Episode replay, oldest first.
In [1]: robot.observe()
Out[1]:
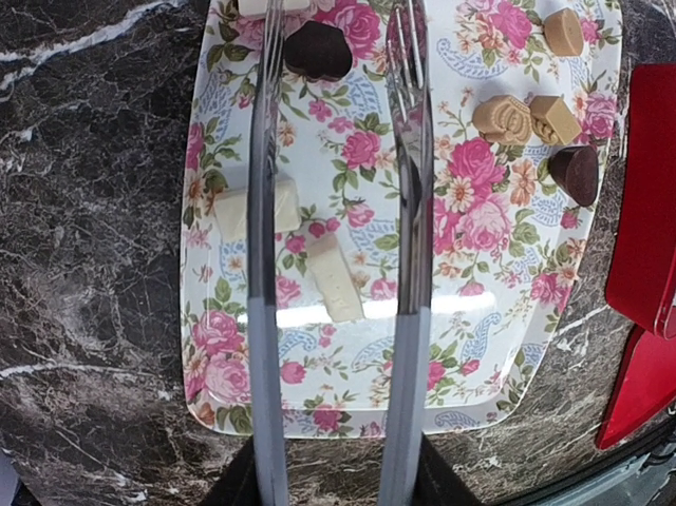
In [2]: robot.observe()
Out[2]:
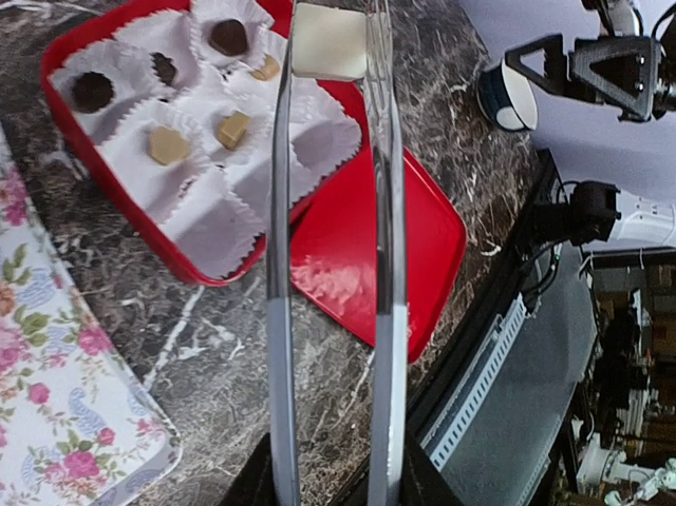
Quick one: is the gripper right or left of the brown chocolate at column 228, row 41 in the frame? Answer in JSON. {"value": "right"}
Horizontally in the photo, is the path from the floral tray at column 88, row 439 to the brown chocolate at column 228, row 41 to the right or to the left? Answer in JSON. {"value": "right"}
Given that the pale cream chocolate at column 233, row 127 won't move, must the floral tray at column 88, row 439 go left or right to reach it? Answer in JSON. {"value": "right"}
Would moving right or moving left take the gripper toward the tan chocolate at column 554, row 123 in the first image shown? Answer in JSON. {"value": "right"}
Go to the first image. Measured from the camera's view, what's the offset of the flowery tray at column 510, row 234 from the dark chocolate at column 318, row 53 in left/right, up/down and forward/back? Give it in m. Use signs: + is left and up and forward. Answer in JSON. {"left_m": -0.102, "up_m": -0.066, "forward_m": 0.055}
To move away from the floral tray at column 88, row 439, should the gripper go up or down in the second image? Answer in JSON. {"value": "up"}
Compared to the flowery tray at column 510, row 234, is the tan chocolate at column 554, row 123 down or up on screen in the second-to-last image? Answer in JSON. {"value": "up"}
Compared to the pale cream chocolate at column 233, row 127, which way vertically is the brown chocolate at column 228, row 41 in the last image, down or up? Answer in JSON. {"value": "up"}
